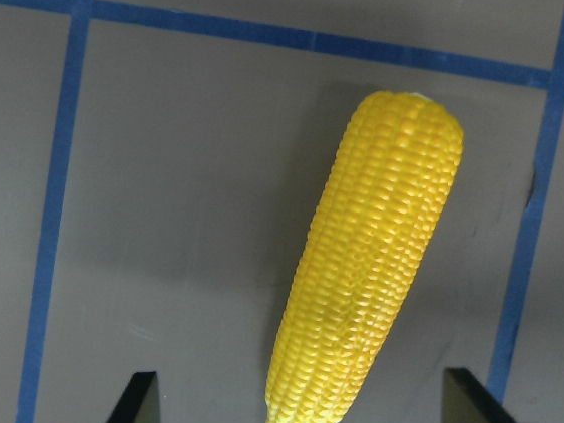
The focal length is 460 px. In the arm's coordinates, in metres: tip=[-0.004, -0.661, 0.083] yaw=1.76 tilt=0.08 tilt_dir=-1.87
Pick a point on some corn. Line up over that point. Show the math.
Corn: pixel (394, 169)
Going straight down, the gripper lands at: (295, 343)
Gap right in the image: about 0.039 m
Gap up in the image: about 0.073 m
Image right, in the arm's axes = (cos(yaw), sin(yaw)) = (cos(1.76), sin(1.76)) = (-0.188, 0.982)
Image up, in the arm's axes = (-sin(yaw), cos(yaw)) = (-0.982, -0.188)
Move = gap right * image right + gap up * image up = 0.039 * (-0.188, 0.982) + 0.073 * (-0.982, -0.188) = (-0.079, 0.025) m
Goal = tip + move = (-0.004, -0.661) + (-0.079, 0.025) = (-0.083, -0.636) m
Length of the move = sqrt((-0.079)^2 + 0.025^2) = 0.083 m
Lined up before the move (within 0.02 m)? 0.083 >= 0.02, so no
